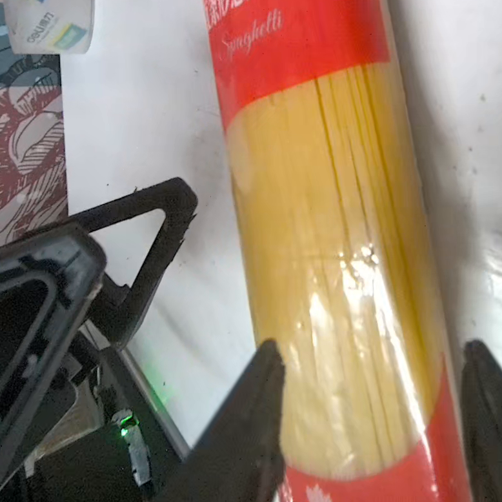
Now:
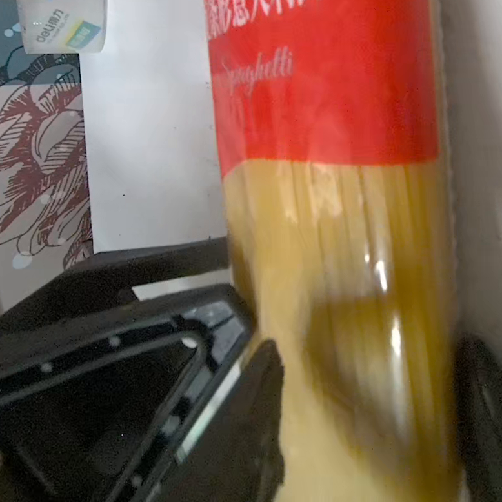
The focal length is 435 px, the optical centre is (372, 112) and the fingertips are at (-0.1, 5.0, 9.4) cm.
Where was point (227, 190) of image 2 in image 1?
[230, 136]
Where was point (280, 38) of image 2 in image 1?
[270, 4]
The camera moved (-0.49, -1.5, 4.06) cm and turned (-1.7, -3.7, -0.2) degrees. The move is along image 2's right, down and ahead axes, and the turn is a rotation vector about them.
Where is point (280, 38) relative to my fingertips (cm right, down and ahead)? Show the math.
Match in image 1: (270, 4)
Lens distortion: small, but non-square pixels can throw off triangulation
Estimated depth: about 9.3 cm
Right of the camera = (x - centre x) * depth / focal length = (280 - 372) * 9.3 / 435 = -2.0 cm
Down from the camera = (y - centre y) * depth / focal length = (38 - 112) * 9.3 / 435 = -1.6 cm
Offset = (right, down, depth) - fingertips = (-2.0, -1.6, 9.3) - (-0.1, 5.0, 9.4) = (-1.9, -6.6, -0.1) cm
Is that point where the fingertips would close? no
